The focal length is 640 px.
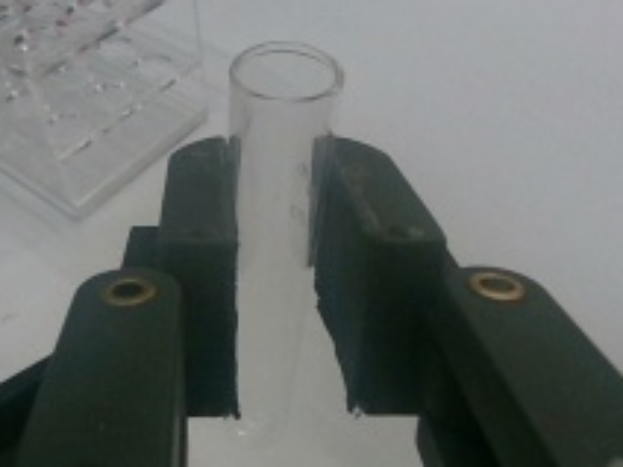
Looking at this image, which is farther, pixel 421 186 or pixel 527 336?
pixel 421 186

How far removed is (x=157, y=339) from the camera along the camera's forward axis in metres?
0.064

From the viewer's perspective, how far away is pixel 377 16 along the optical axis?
0.348 m

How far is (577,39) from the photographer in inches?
13.20

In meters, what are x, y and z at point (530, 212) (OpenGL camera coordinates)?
(0.083, 0.008, -0.258)

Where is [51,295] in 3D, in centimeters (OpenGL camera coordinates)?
(-9.4, -2.3, -22.4)

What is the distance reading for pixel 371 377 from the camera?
0.085 m

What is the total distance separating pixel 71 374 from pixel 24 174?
0.747 ft

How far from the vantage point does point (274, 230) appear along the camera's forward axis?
0.091 metres

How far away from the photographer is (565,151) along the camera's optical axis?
28.1 centimetres

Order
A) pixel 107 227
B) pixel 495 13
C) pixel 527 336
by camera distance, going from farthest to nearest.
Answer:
pixel 495 13 → pixel 107 227 → pixel 527 336

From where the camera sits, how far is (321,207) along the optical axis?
94mm

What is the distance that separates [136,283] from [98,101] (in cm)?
19.6

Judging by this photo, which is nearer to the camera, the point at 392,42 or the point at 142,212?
the point at 142,212

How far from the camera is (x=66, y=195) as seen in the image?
0.244 metres

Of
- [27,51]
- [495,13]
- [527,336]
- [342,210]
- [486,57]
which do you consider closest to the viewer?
[527,336]

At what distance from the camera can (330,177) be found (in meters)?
0.094

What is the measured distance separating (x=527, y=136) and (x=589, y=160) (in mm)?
26

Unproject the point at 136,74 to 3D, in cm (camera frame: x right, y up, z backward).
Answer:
(-7.4, 6.7, -26.0)

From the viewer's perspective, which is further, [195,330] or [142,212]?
[142,212]

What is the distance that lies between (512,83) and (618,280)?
113 mm

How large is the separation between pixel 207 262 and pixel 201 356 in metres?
0.013

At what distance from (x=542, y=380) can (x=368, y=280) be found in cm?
2.4
